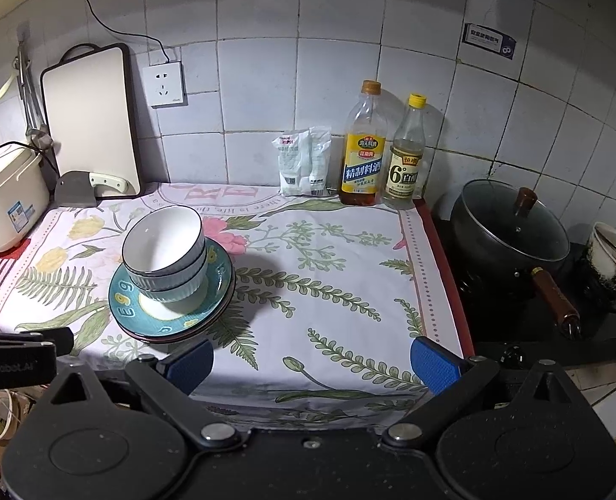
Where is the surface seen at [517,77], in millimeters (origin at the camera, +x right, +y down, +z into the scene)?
(428, -365, 475)

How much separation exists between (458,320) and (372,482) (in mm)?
474

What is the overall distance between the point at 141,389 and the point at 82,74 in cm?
74.7

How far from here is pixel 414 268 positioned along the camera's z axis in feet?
1.76

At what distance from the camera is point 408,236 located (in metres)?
0.60

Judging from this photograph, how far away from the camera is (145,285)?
0.36 m

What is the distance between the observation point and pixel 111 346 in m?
0.39

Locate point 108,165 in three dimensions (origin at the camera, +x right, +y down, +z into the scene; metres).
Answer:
(-0.460, -0.204, 0.612)

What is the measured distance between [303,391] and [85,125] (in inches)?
28.14

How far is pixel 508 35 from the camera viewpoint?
0.42 metres

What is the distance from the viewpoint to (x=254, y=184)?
27.88 inches

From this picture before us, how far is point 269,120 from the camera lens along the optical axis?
1.994ft

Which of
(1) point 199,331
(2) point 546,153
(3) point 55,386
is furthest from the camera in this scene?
(2) point 546,153

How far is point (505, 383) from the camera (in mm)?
74

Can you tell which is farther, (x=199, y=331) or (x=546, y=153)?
(x=546, y=153)

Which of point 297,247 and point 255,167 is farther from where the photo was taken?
point 255,167

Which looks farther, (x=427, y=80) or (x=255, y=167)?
(x=255, y=167)

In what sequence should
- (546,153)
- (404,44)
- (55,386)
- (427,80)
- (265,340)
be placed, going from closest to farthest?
(55,386) < (265,340) < (404,44) < (427,80) < (546,153)

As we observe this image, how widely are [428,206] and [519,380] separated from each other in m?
0.65

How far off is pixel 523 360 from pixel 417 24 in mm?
647

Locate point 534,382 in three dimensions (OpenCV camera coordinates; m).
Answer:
(0.062, 0.035, 0.065)

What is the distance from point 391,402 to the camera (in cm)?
40.5

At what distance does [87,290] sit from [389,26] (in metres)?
0.72
